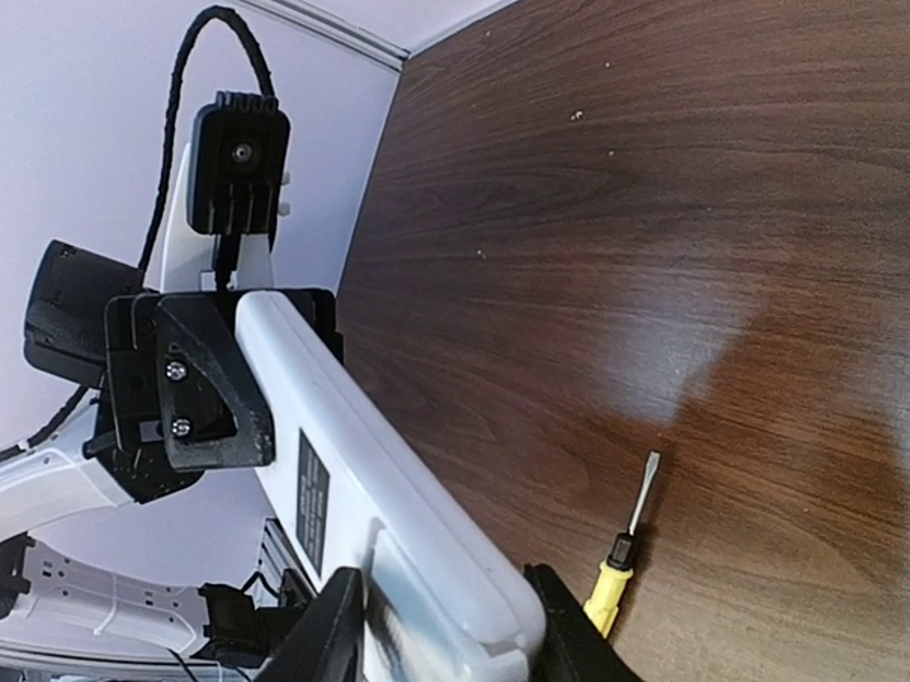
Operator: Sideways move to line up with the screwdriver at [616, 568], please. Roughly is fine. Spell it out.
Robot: right by four inches
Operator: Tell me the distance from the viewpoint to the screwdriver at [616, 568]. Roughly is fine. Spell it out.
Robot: ten inches
